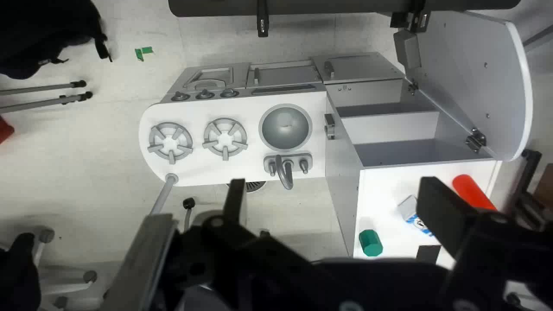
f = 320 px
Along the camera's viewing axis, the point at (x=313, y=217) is 178.5 cm out.
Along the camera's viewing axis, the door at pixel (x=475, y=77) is 56.1 cm out.
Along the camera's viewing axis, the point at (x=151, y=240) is 10.2 cm out.
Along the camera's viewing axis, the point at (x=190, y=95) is 99.7 cm out.
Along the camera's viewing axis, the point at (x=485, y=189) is 61.1 cm out.
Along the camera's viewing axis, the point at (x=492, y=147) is 56.7 cm out.
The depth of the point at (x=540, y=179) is 165.6 cm.
